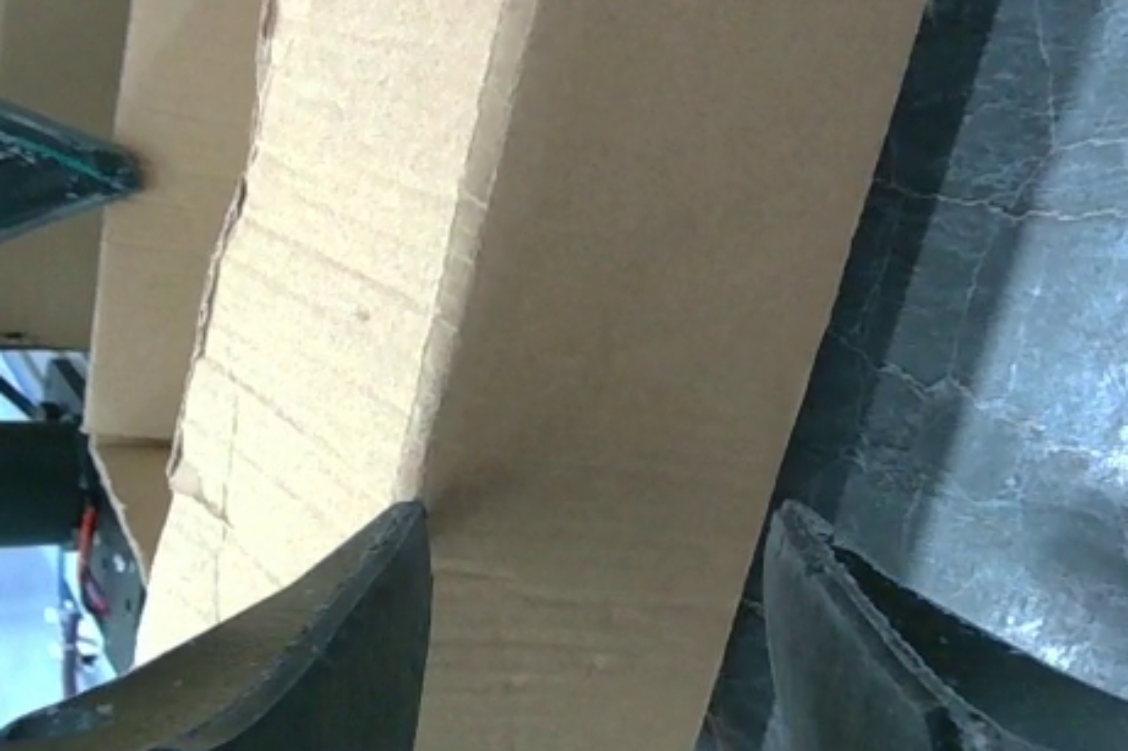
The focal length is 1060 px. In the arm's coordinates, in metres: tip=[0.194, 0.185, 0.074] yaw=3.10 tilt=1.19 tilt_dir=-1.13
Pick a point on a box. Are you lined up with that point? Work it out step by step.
Box: at (593, 1)
Spot straight below the gripper: (738, 517)
Offset right in the image: about 0.013 m (measured parallel to the ground, though from here the point appears left of the landing spot)
Offset up in the image: about 0.068 m
Image right, in the arm's axes = (cos(yaw), sin(yaw)) = (cos(3.10), sin(3.10)) = (-0.999, 0.042)
Image up, in the arm's axes = (-sin(yaw), cos(yaw)) = (-0.042, -0.999)
Move = offset right * image right + offset up * image up = 0.013 * (-0.999, 0.042) + 0.068 * (-0.042, -0.999) = (-0.016, -0.067) m
New position = tip + move = (0.194, 0.185) + (-0.016, -0.067) = (0.178, 0.118) m
Length of the move = sqrt((-0.016)^2 + (-0.067)^2) = 0.069 m
Lined up (within 0.02 m)? 0.069 >= 0.02, so no
